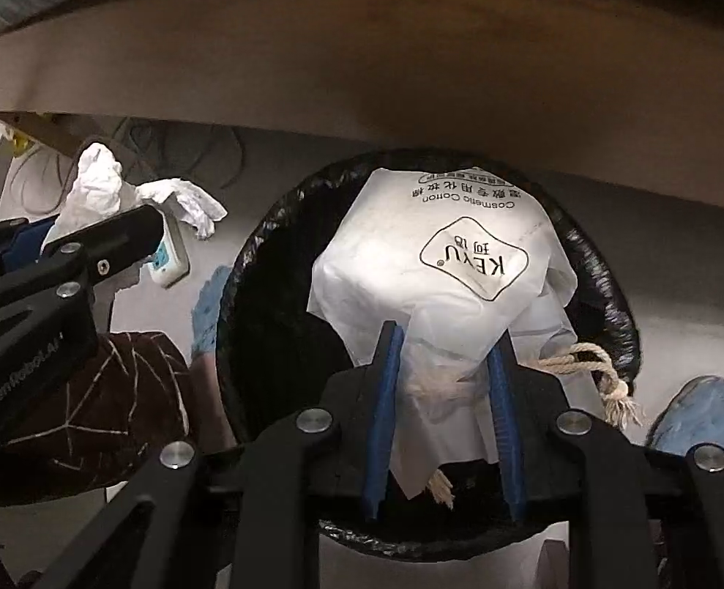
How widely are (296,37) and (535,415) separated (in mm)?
197

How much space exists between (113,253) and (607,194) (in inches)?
20.76

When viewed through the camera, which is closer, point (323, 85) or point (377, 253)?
point (377, 253)

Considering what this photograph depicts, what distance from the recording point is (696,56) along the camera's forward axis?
4.54 inches

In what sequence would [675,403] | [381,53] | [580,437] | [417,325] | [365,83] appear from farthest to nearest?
1. [675,403]
2. [365,83]
3. [381,53]
4. [417,325]
5. [580,437]

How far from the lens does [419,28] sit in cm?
16.3

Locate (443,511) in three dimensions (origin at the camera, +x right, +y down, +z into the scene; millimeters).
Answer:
(53, 161, 302)

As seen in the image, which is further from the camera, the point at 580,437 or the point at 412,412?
the point at 412,412

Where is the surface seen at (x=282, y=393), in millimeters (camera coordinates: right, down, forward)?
(-67, 82, 365)

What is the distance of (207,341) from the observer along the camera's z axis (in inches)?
22.42

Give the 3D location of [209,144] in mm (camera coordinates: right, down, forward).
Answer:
(-249, -225, 662)

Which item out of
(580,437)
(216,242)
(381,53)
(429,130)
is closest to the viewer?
(580,437)

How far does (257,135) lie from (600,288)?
54.7 cm

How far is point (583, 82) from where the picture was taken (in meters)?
0.162

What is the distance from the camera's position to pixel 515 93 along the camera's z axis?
7.56 inches

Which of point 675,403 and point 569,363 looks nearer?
point 569,363

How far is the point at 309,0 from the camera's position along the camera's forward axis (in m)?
0.160

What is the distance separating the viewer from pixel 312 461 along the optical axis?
76 mm

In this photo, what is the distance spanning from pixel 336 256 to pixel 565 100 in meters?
0.139

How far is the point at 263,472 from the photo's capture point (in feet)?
0.233

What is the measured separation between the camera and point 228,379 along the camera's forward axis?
317mm

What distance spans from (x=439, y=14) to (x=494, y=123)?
0.095 metres

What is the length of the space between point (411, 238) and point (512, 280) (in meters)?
0.029
